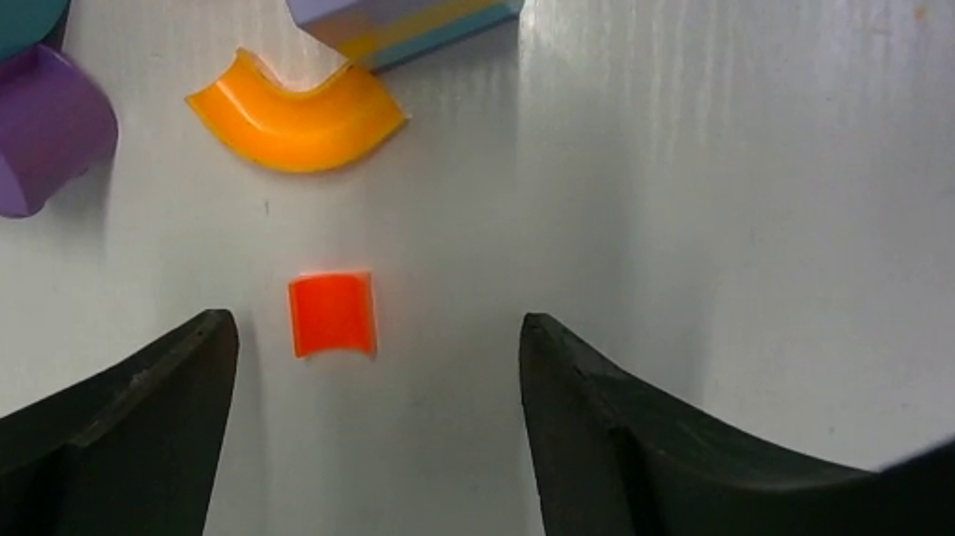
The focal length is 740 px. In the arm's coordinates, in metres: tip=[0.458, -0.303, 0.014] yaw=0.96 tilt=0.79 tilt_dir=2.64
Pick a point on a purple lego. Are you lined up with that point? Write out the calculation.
Purple lego: at (25, 126)
Spot straight below the gripper: (378, 322)
Error right in the image: about -0.060 m
Error up in the image: about 0.041 m
Image right, in the arm's axes = (cos(yaw), sin(yaw)) = (cos(0.96), sin(0.96)) = (0.574, 0.819)
Image up, in the arm's axes = (-sin(yaw), cos(yaw)) = (-0.819, 0.574)
Move = error right * image right + error up * image up = -0.060 * (0.574, 0.819) + 0.041 * (-0.819, 0.574) = (-0.068, -0.026) m
Goal = tip + move = (0.458, -0.303) + (-0.068, -0.026) = (0.390, -0.329) m
Distance to move = sqrt((-0.068)^2 + (-0.026)^2) = 0.073 m
Lined up (within 0.02 m)? 0.073 >= 0.02, so no
